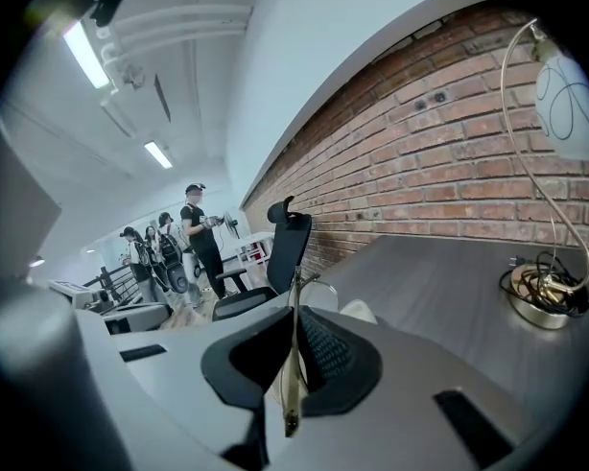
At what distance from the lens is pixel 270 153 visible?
1076mm

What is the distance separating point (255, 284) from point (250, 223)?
78.02 inches

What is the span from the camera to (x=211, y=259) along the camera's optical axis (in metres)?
1.854

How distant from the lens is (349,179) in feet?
2.208

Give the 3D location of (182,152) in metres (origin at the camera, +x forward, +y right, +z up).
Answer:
(2.864, -2.873, 2.127)

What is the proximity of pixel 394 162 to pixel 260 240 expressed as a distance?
1.476 m

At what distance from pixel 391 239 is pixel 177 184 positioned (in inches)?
201.68

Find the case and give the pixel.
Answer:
(362, 311)

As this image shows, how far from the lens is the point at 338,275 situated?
408mm

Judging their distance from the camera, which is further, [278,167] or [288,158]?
[278,167]

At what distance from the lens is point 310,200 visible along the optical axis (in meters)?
1.046

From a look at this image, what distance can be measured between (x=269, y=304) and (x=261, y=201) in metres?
2.054

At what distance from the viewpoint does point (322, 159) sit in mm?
785

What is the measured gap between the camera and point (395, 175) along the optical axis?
46.4 centimetres

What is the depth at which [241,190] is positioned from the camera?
108.54 inches

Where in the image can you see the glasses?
[292,377]

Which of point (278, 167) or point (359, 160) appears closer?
point (359, 160)

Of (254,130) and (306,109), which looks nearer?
(306,109)

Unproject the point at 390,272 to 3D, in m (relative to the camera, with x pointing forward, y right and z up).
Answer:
(0.326, 0.250, -0.098)
